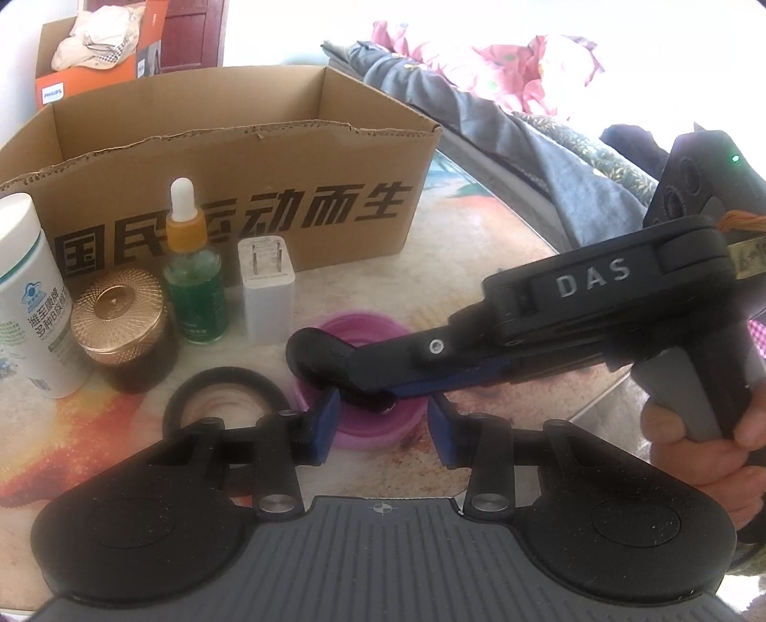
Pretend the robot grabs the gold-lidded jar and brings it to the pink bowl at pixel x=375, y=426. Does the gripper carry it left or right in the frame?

right

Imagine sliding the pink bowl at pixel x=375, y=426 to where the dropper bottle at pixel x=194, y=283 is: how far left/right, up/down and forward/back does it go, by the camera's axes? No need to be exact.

8 cm to the left, 7 cm up, 1 cm back

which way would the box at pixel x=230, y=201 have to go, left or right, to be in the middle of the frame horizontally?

right

